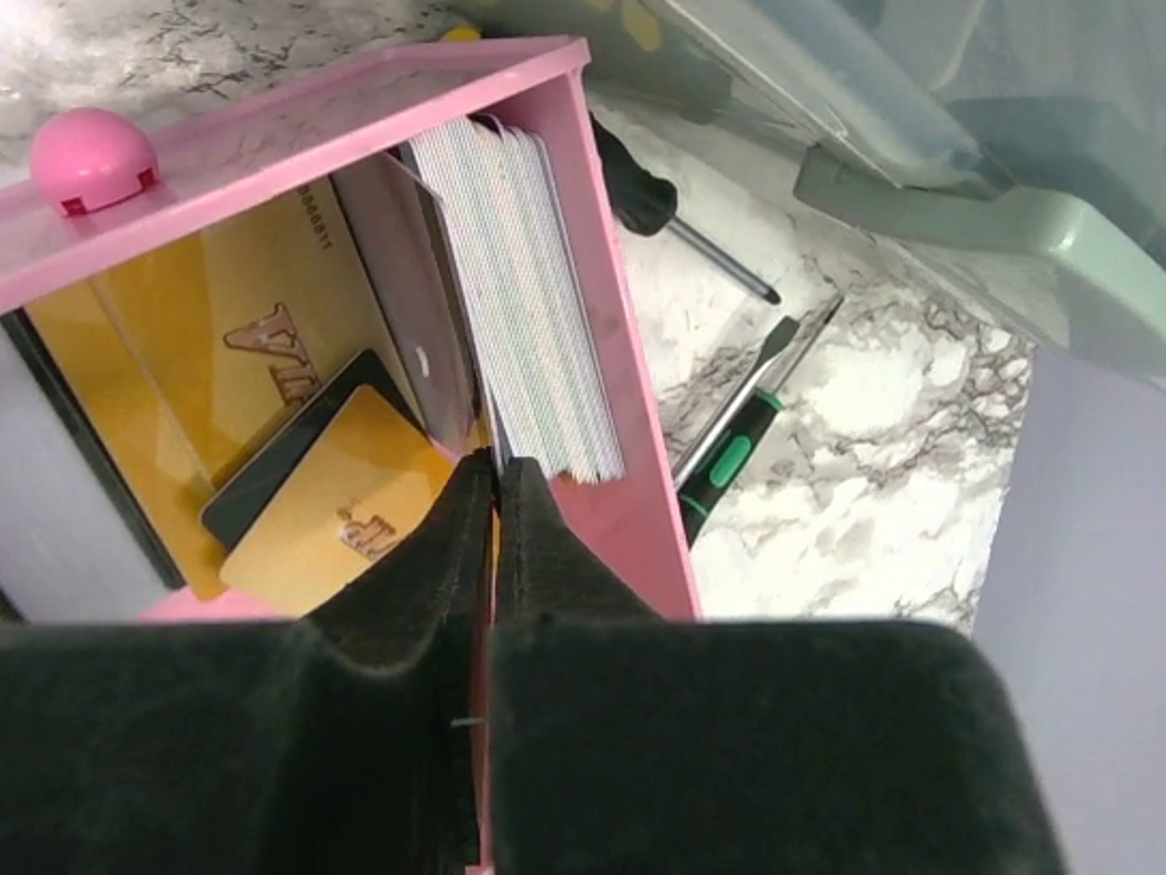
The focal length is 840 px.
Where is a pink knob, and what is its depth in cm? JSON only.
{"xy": [93, 157], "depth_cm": 12.2}
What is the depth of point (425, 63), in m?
0.16
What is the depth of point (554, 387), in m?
0.16
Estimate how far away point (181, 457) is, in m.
0.18
